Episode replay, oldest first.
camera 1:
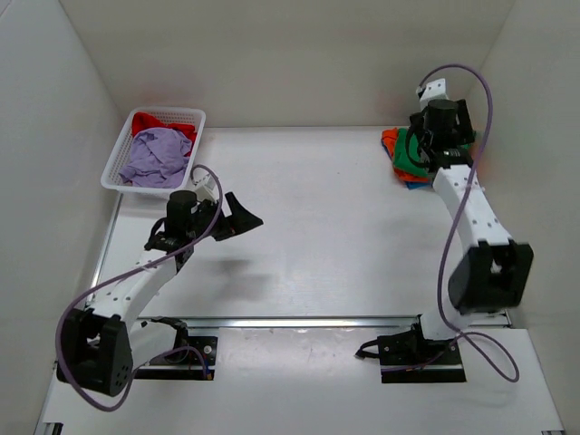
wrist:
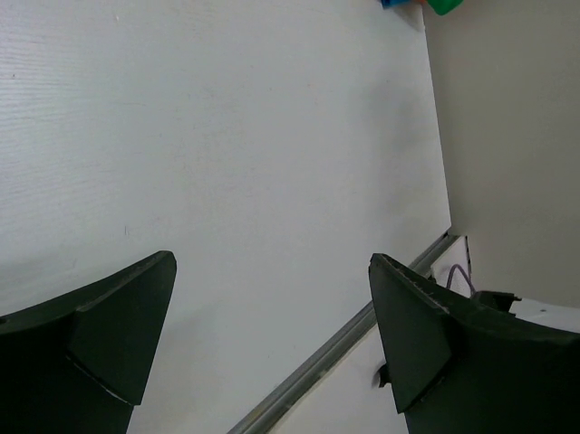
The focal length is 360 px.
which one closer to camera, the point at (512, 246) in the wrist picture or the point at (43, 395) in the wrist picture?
The closer one is the point at (43, 395) in the wrist picture.
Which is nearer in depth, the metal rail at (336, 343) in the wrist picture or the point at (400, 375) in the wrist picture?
The point at (400, 375) in the wrist picture, I think.
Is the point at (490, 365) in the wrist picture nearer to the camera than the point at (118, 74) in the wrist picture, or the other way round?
The point at (490, 365) in the wrist picture sits closer.
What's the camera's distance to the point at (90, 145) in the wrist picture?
Estimated at 23.4 cm.
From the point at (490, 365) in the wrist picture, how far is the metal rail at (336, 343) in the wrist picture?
39.9 cm or so.
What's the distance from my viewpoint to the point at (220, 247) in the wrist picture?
Roughly 31.0 cm from the viewpoint.
